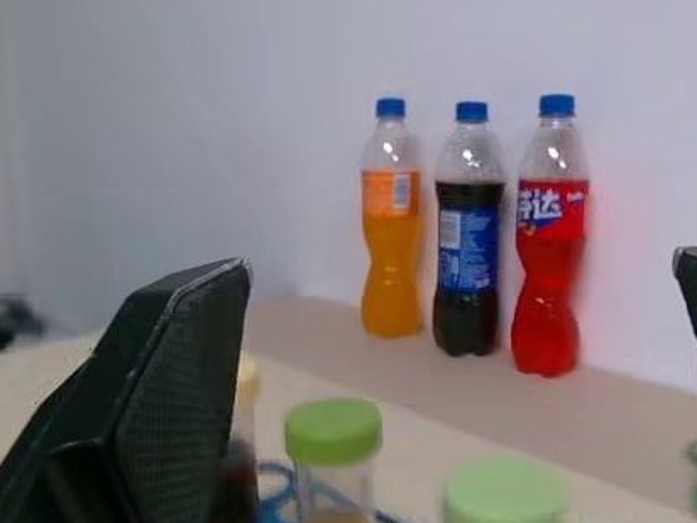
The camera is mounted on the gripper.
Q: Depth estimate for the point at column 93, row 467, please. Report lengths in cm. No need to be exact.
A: Around 6 centimetres.
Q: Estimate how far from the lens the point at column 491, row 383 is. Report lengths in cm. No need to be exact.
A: Estimated at 59 centimetres.
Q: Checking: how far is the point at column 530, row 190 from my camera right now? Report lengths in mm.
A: 576 millimetres or so.
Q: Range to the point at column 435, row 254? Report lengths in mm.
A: 728 millimetres, roughly.
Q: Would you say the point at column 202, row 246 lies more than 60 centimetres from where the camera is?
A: Yep.
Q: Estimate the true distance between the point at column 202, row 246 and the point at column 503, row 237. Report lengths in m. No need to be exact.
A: That's roughly 0.54 metres.
